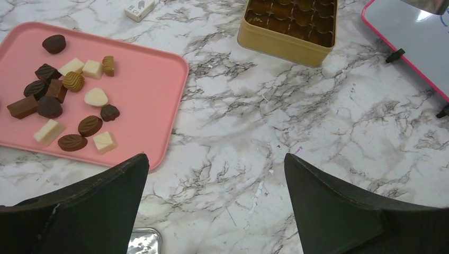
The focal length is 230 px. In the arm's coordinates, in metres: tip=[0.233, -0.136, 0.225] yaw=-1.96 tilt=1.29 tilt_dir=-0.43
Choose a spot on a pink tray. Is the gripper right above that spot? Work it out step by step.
Pink tray: pixel (144, 89)
Where the gripper would land: (201, 200)
Error right in the image ≈ -0.104 m
Error up in the image ≈ 0.180 m
Image right, in the arm's axes = (cos(yaw), sin(yaw)) = (cos(-1.96), sin(-1.96)) = (-0.379, -0.925)
Image up, in the arm's axes = (-sin(yaw), cos(yaw)) = (0.925, -0.379)
Move = error right * image right + error up * image up = -0.104 * (-0.379, -0.925) + 0.180 * (0.925, -0.379) = (0.206, 0.028) m
Goal = tip + move = (0.233, -0.136) + (0.206, 0.028) = (0.439, -0.108) m
Length of the move = sqrt(0.206^2 + 0.028^2) = 0.208 m
Lined up (within 0.02 m)? 0.208 >= 0.02, so no
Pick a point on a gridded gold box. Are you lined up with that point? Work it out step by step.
Gridded gold box: pixel (287, 27)
Where the gripper would land: (201, 200)
Error right in the image ≈ 0.152 m
Error up in the image ≈ 0.312 m
Image right, in the arm's axes = (cos(yaw), sin(yaw)) = (cos(-1.96), sin(-1.96)) = (-0.379, -0.925)
Image up, in the arm's axes = (-sin(yaw), cos(yaw)) = (0.925, -0.379)
Move = error right * image right + error up * image up = 0.152 * (-0.379, -0.925) + 0.312 * (0.925, -0.379) = (0.231, -0.259) m
Goal = tip + move = (0.233, -0.136) + (0.231, -0.259) = (0.464, -0.395) m
Length of the move = sqrt(0.231^2 + (-0.259)^2) = 0.347 m
Lined up (within 0.02 m)? 0.347 >= 0.02, so no
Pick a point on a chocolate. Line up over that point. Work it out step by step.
Chocolate: pixel (24, 108)
Where the gripper would land: (201, 200)
Error right in the image ≈ -0.267 m
Error up in the image ≈ 0.125 m
Image right, in the arm's axes = (cos(yaw), sin(yaw)) = (cos(-1.96), sin(-1.96)) = (-0.379, -0.925)
Image up, in the arm's axes = (-sin(yaw), cos(yaw)) = (0.925, -0.379)
Move = error right * image right + error up * image up = -0.267 * (-0.379, -0.925) + 0.125 * (0.925, -0.379) = (0.217, 0.200) m
Goal = tip + move = (0.233, -0.136) + (0.217, 0.200) = (0.450, 0.064) m
Length of the move = sqrt(0.217^2 + 0.200^2) = 0.295 m
Already lined up (within 0.02 m)? 0.295 >= 0.02, so no
